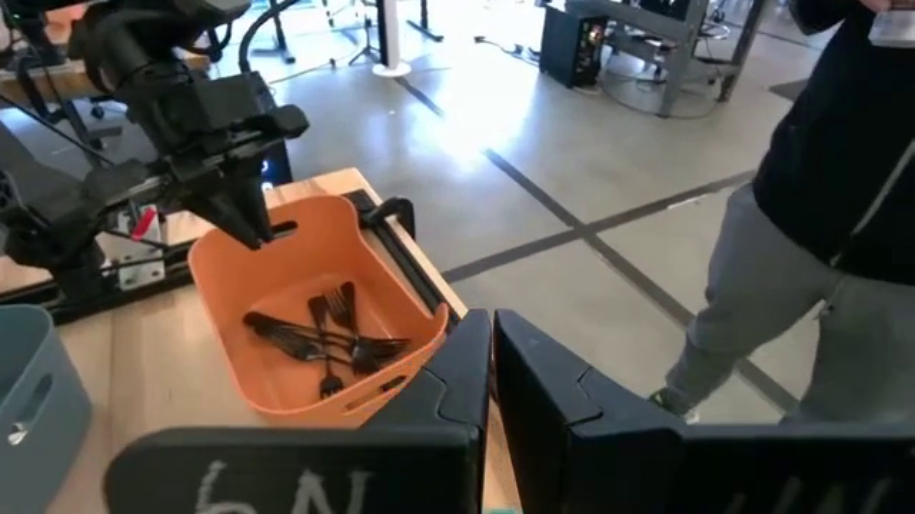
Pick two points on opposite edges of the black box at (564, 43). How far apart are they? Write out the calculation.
Actual size ≈ 47.0 cm
Edge pixels: (542, 40), (600, 49)
Apparent size = √((600 − 542)² + (49 − 40)²) = 59 px
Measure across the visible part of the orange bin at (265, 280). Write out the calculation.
Actual size ≈ 20.5 cm
Edge pixels: (234, 375), (370, 248)
Apparent size = √((370 − 234)² + (375 − 248)²) = 186 px
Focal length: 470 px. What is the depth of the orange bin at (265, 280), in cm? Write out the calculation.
Distance = focal length × actual size / apparent size = 470 × 20.5 / 186 = 51.8 cm
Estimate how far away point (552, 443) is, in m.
0.07
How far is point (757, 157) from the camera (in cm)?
270.1
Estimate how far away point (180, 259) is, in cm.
63.9
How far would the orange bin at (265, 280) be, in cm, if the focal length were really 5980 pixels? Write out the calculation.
Distance = focal length × actual size / apparent size = 5980 × 20.5 / 186 = 659.1 cm
